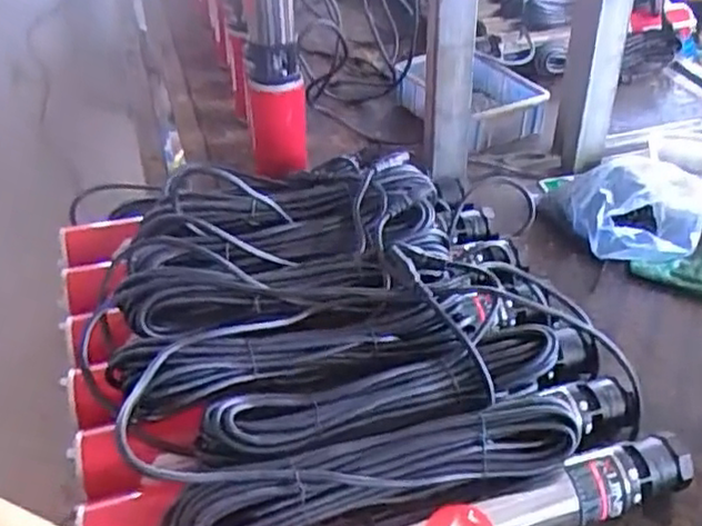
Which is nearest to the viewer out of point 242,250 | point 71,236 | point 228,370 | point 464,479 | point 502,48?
point 464,479

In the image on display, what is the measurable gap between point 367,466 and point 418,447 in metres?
0.047

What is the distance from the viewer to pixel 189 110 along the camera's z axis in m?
1.297

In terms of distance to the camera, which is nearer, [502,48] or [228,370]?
[228,370]

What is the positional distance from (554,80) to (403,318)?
0.984m

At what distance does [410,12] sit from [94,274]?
1.004m

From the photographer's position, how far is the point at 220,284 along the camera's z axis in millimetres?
732

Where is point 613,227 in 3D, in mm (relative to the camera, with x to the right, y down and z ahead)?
(346, -47, 887)

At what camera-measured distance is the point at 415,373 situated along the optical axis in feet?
2.212

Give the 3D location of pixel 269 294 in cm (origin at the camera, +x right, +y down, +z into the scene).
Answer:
(-8.2, 3.2, 73.9)

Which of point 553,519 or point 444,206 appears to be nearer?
point 553,519

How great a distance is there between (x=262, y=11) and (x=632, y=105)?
0.792 meters

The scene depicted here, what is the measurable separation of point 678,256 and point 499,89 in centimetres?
51.2

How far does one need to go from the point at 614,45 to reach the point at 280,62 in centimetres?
49.2

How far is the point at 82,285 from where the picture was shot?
864mm

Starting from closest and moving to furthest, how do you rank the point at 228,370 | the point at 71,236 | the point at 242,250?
1. the point at 228,370
2. the point at 242,250
3. the point at 71,236

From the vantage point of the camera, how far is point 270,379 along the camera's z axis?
2.245ft

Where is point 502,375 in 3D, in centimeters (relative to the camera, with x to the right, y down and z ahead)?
(14.9, 11.0, 67.8)

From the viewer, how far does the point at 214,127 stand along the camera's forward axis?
1274mm

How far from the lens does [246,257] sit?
0.781m

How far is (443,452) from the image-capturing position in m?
0.598

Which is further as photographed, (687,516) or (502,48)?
(502,48)

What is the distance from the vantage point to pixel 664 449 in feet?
2.135
